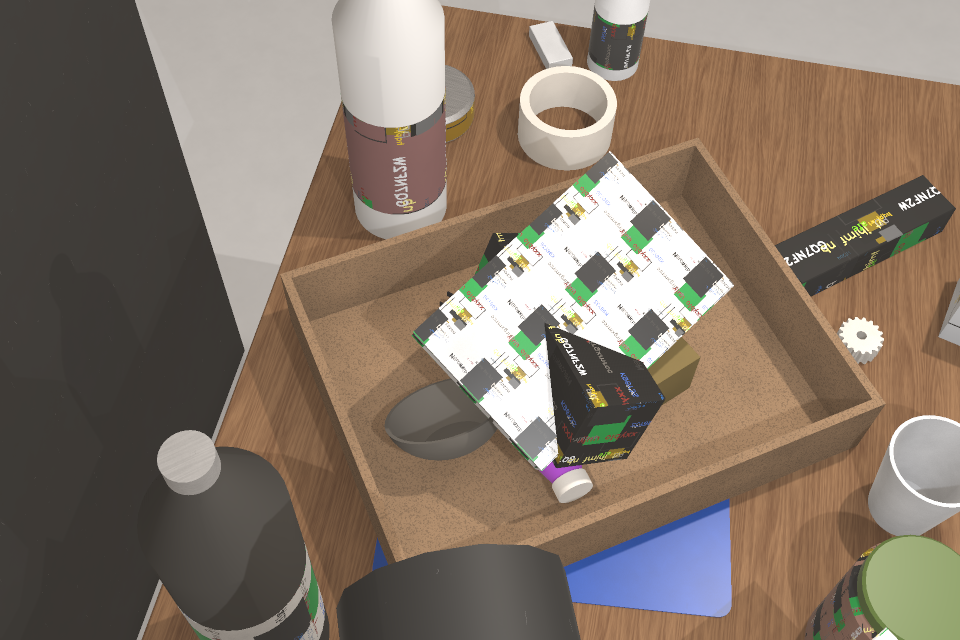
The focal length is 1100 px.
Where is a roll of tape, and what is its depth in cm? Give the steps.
Pixel: (572, 95)
Edge pixels: (563, 169), (570, 66)
Span in the image = √((570 - 563)² + (169 - 66)²) = 103 px
Real span ≈ 10.6 cm
Depth = focal length · real span / span in the image = 1100 · 10.6 / 103 = 113.2 cm
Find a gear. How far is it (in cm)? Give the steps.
Pixel: (861, 339)
Edge pixels: (849, 318), (875, 355)
Span in the image = √((875 - 849)² + (355 - 318)²) = 45 px
Real span ≈ 4.0 cm
Depth = focal length · real span / span in the image = 1100 · 4.0 / 45 = 97.8 cm
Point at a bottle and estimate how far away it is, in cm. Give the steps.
Pixel: (229, 544)
Edge pixels: (153, 567), (297, 521)
Span in the image = √((297 - 153)² + (567 - 521)²) = 151 px
Real span ≈ 8.3 cm
Depth = focal length · real span / span in the image = 1100 · 8.3 / 151 = 60.5 cm
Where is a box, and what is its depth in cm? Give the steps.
Pixel: (866, 235)
Edge pixels: (856, 207), (881, 261)
Span in the image = √((881 - 856)² + (261 - 207)²) = 60 px
Real span ≈ 5.5 cm
Depth = focal length · real span / span in the image = 1100 · 5.5 / 60 = 100.8 cm
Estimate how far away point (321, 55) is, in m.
2.403
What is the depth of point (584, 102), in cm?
111.8
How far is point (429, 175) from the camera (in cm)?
97.3
